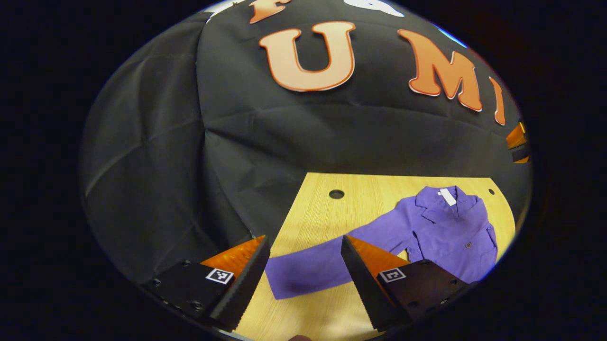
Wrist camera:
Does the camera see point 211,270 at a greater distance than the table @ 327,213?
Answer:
No
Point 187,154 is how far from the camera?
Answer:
Roughly 51.5 cm
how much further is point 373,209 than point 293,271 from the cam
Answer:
Roughly 16.8 cm
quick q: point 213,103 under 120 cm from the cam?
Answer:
Yes
